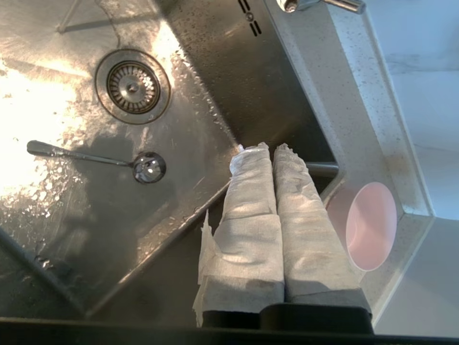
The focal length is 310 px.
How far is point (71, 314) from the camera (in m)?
0.430
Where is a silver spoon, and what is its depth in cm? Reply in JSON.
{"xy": [148, 166], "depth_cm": 50.8}
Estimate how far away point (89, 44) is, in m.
0.456
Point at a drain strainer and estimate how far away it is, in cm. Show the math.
Location: (133, 86)
Opposite edges: (95, 86), (169, 86)
Apparent span = 169 − 95 = 74 px
Real span ≈ 11.5 cm
Depth = focal length × real span / apparent span = 310 × 11.5 / 74 = 48.2 cm
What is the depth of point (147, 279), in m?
0.474
